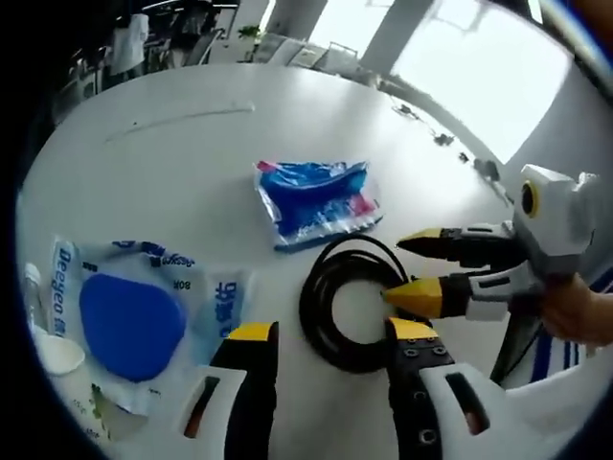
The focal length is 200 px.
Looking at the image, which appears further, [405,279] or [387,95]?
[387,95]

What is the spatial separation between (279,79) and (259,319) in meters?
0.686

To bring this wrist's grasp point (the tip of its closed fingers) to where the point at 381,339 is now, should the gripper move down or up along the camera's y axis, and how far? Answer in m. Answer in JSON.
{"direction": "down", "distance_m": 0.038}

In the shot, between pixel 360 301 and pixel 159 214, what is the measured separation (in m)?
0.205

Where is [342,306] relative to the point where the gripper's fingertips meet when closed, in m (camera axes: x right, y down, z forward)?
(0.016, 0.008, 0.039)

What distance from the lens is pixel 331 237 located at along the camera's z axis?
0.200m

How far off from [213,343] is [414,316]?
0.545ft

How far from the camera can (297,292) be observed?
6.17 inches

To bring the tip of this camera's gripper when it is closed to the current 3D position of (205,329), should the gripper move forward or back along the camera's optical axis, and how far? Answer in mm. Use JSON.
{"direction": "back", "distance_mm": 17}

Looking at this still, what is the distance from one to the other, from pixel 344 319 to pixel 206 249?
127 mm

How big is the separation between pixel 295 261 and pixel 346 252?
1.85 inches

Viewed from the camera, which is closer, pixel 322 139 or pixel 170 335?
pixel 170 335

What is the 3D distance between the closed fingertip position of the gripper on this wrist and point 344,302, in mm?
45

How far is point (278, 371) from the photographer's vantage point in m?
0.116

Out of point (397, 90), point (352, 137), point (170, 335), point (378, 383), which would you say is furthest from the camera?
point (397, 90)

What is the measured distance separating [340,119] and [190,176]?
35.3cm

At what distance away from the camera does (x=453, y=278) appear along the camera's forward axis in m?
0.127

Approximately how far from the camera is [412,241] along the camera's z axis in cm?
18.1

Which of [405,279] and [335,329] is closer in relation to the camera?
[335,329]

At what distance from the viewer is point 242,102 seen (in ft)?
1.052

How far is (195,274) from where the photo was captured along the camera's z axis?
0.122 metres

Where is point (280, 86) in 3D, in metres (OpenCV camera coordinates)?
(-0.128, -0.417, 0.444)

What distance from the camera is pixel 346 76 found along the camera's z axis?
1.644 m

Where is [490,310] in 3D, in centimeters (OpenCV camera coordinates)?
(11.4, 5.1, 10.0)

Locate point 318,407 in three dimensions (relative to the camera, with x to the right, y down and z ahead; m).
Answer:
(-0.006, 0.122, 0.107)

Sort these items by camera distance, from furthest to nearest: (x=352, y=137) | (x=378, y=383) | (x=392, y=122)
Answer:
(x=392, y=122)
(x=352, y=137)
(x=378, y=383)

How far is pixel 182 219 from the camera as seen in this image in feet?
0.495
